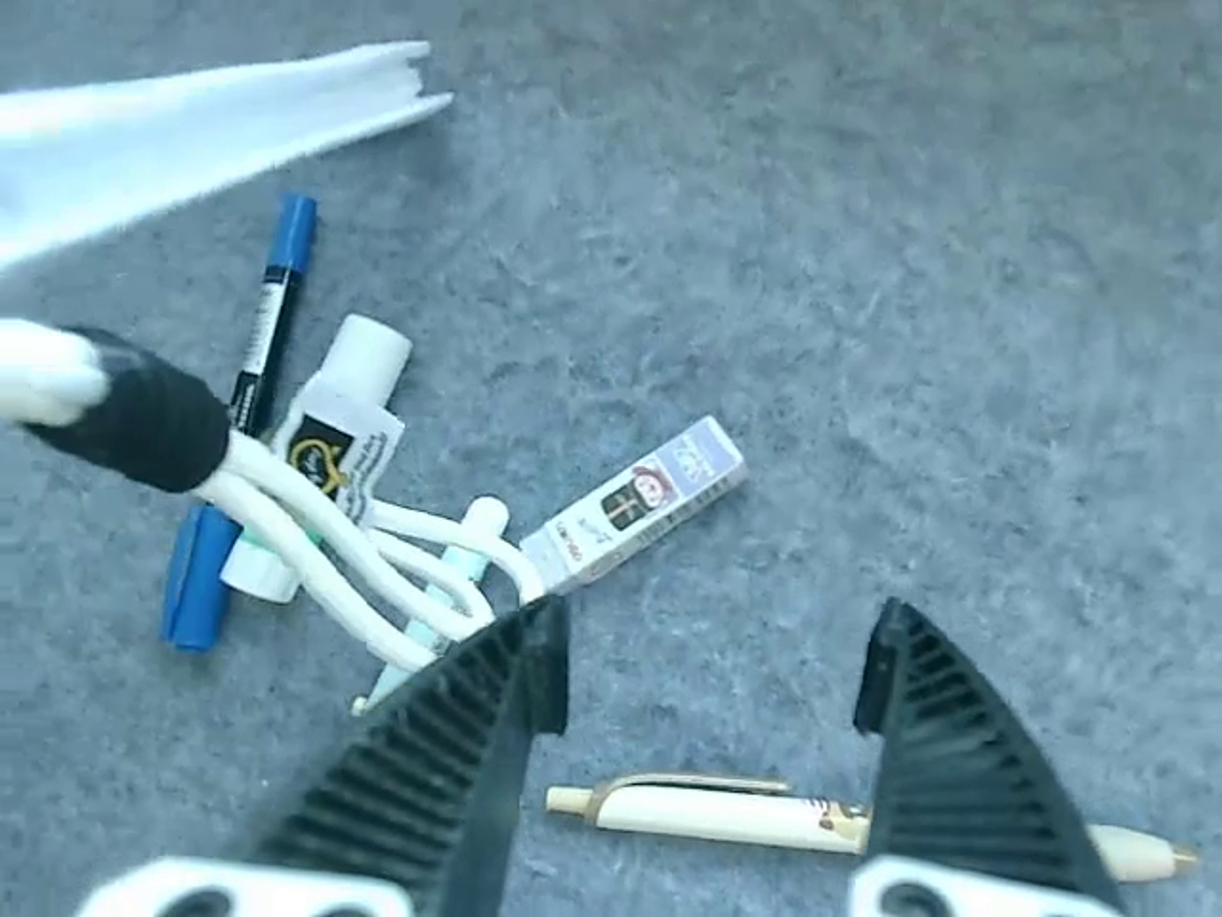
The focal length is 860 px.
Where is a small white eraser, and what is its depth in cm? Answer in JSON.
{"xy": [663, 488], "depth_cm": 21.9}
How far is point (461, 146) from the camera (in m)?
0.273
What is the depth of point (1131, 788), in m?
0.199
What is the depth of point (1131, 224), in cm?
23.0
